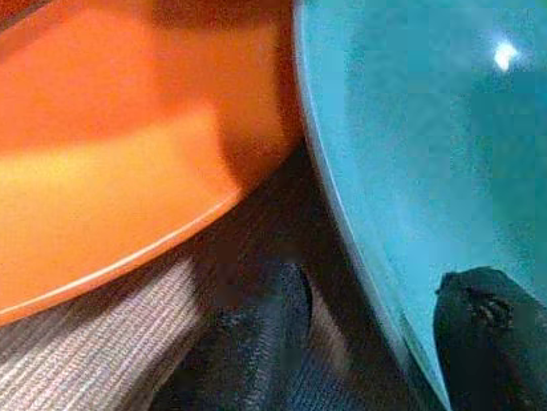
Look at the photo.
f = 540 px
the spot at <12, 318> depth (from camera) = 8 cm.
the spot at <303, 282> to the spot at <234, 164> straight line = 3 cm.
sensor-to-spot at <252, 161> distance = 12 cm.
